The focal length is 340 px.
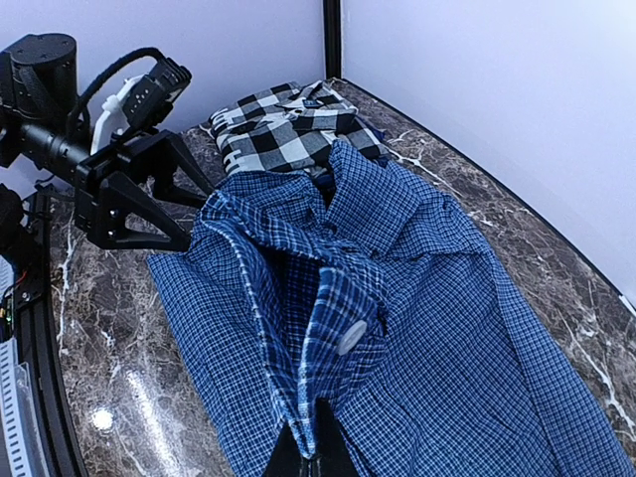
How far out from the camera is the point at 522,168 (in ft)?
1.565

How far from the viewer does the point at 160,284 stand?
1.254 ft

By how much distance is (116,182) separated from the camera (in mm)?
212

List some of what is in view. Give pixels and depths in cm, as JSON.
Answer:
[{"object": "black-and-white plaid shirt", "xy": [283, 124], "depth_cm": 52.2}]

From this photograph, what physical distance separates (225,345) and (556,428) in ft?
1.217

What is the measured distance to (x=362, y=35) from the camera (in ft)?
2.148

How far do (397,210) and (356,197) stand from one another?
6.4 cm

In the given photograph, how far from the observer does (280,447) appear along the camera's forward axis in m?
0.067

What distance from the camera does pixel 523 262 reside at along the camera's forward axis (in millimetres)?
405

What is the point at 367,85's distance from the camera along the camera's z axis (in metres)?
0.733

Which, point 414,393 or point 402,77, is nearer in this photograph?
point 414,393

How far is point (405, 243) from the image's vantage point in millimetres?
426

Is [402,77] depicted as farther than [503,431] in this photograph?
Yes

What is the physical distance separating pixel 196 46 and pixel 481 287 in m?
0.663

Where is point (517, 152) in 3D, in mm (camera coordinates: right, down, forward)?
(340, -141, 473)

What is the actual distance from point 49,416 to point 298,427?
0.422 meters

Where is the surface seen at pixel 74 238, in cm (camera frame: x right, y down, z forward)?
(-39.3, 0.0, 47.7)
